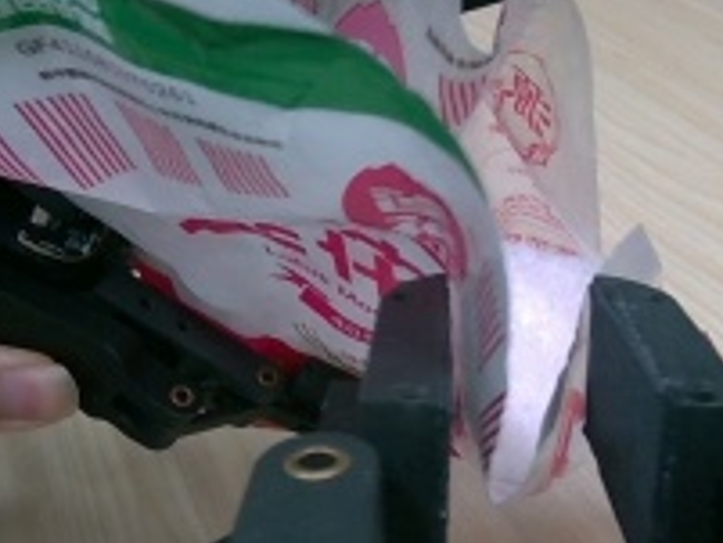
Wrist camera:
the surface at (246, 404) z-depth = 19.1 centimetres.
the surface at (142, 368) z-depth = 18.2 centimetres.
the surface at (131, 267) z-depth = 19.0 centimetres.
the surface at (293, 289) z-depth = 16.8 centimetres.
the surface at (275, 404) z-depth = 19.3 centimetres.
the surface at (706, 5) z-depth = 52.9 centimetres.
